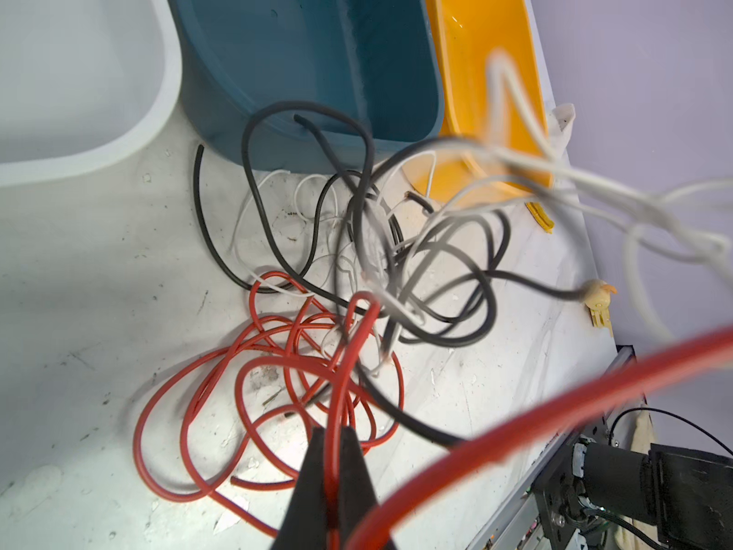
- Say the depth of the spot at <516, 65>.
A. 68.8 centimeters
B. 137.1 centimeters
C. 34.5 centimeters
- C
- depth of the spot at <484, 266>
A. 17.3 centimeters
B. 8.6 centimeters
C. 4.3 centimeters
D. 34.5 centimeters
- D
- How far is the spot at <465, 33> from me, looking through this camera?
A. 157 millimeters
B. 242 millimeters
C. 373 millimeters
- C
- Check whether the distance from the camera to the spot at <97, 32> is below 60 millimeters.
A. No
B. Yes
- A
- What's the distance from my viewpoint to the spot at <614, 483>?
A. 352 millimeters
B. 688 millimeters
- A
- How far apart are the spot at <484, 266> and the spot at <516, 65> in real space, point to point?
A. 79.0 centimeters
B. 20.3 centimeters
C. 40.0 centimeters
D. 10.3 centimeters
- B
